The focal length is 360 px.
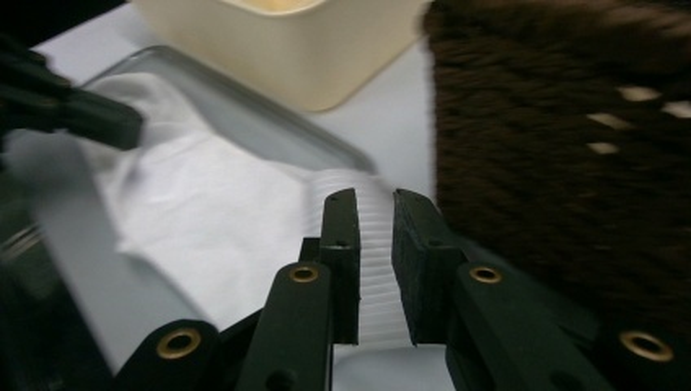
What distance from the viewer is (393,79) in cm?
26.1

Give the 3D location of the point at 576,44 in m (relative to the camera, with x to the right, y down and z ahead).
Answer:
(0.051, -0.033, 0.077)

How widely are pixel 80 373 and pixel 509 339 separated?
198mm

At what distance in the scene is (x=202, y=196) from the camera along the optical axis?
0.20m

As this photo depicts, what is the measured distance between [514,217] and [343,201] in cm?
7.9

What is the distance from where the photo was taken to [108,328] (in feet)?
0.59

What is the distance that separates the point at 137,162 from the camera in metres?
0.23

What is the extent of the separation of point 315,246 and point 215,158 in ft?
0.50

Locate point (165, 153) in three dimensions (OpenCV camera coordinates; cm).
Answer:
(-11.4, -2.6, 22.5)

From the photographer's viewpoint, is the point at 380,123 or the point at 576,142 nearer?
the point at 576,142

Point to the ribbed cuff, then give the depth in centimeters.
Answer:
(375,269), 14.9 centimeters

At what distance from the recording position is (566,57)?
0.266 feet

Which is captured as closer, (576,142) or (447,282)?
(447,282)

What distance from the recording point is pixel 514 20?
8.2cm

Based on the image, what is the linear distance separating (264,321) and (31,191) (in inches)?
11.44

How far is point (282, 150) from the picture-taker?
234 millimetres

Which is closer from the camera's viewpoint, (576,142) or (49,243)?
(576,142)

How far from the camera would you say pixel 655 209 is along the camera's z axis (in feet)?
0.32
